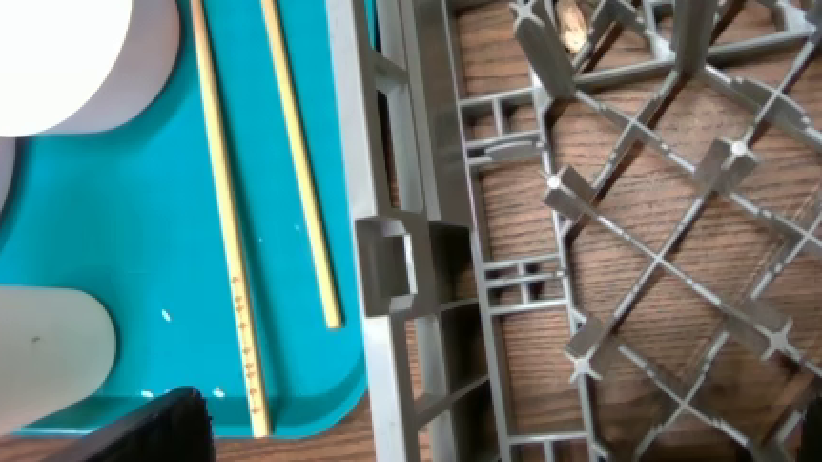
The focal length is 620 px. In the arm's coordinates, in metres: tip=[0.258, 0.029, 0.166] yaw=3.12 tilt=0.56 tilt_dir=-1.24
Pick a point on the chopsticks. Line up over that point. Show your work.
Chopsticks: pixel (290, 111)
Going straight down, the gripper lands at: (590, 316)
Offset right in the picture ≈ -0.145 m
Offset up in the picture ≈ 0.094 m
Picture right, in the arm's axes = (cos(yaw), sin(yaw)) = (cos(3.12), sin(3.12)) = (-1.000, 0.022)
Picture up, in the arm's axes = (-sin(yaw), cos(yaw)) = (-0.022, -1.000)
Move = offset right × picture right + offset up × picture up = -0.145 × (-1.000, 0.022) + 0.094 × (-0.022, -1.000) = (0.143, -0.097) m
Target = tip + move = (0.258, 0.029) + (0.143, -0.097) = (0.401, -0.068) m
Length of the move = √(0.143² + (-0.097)²) = 0.173 m
Lined up before the move (within 0.02 m)? 0.173 ≥ 0.02, so no
